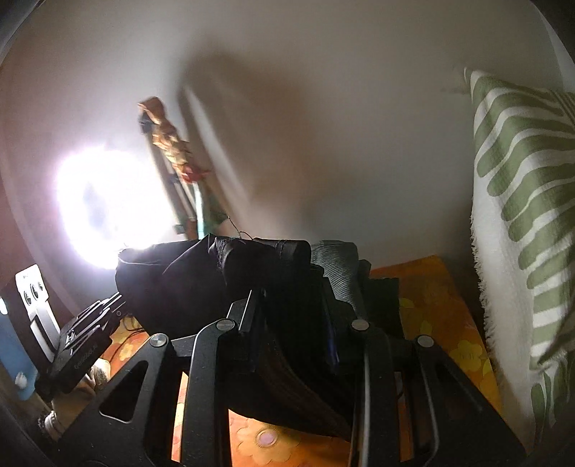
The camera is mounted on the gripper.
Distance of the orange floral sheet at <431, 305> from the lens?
35.2 cm
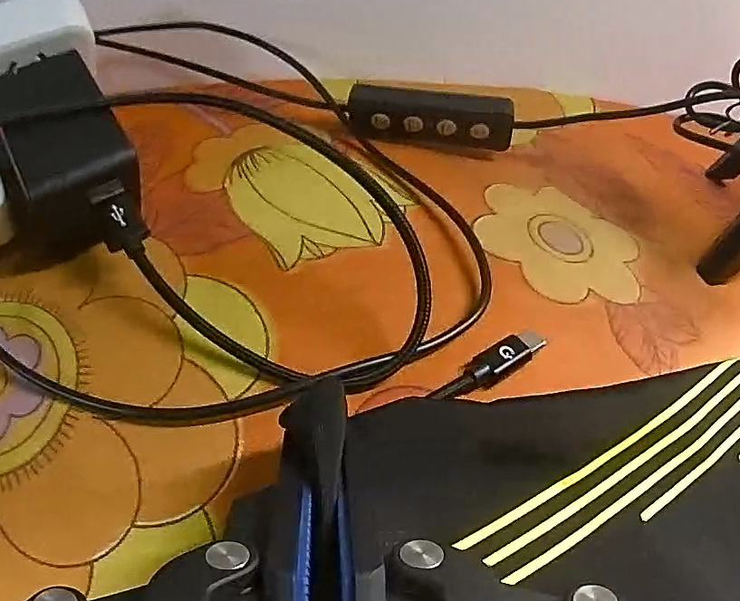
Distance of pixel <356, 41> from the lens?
25.5 cm
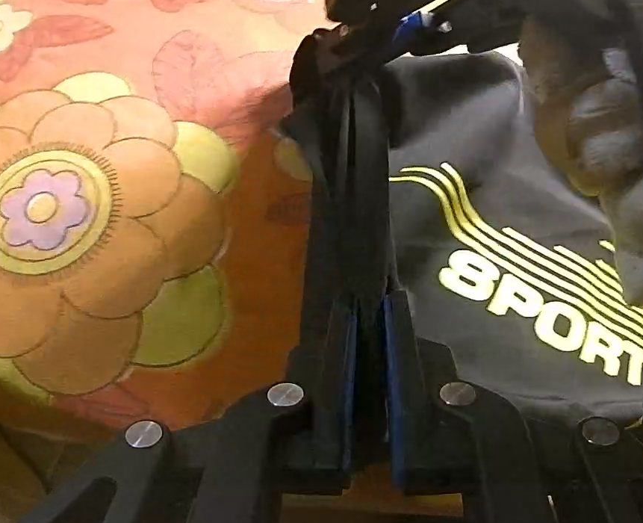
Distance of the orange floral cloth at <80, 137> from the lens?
18.7 cm
